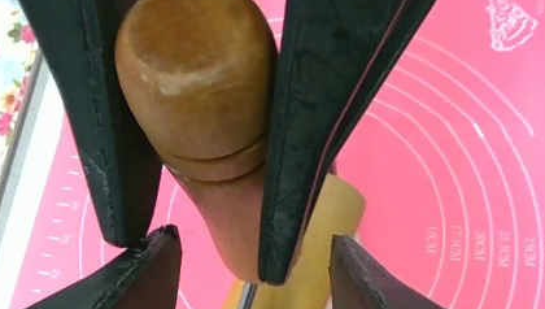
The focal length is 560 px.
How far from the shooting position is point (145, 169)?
122mm

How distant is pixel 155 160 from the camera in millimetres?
125

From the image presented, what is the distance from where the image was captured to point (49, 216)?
1.016 feet

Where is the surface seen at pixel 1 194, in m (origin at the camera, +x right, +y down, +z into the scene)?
(-0.154, 0.023, 0.316)

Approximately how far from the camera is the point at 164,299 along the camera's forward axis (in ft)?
0.43

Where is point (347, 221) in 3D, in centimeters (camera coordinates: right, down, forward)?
(3.3, 2.9, 24.5)

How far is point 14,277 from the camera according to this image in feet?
0.97

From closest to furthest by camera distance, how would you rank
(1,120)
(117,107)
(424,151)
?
(117,107)
(424,151)
(1,120)

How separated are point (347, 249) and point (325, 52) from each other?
0.186ft

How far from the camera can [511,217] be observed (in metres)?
0.29

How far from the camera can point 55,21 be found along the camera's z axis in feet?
0.31

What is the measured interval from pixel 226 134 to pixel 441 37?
0.27 meters

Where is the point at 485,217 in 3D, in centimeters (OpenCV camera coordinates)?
(11.0, 3.3, 28.9)

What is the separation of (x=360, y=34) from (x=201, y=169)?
0.04 metres

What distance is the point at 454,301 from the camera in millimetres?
272

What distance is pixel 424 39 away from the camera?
0.34 metres

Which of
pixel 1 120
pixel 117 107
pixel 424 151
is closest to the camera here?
pixel 117 107

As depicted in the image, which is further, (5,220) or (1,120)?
(1,120)

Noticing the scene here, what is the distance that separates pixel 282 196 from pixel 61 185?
0.25 m

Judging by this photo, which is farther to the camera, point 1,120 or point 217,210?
point 1,120

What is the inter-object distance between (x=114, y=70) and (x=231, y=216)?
0.04 meters

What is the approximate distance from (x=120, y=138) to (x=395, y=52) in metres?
0.06

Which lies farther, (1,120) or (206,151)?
(1,120)
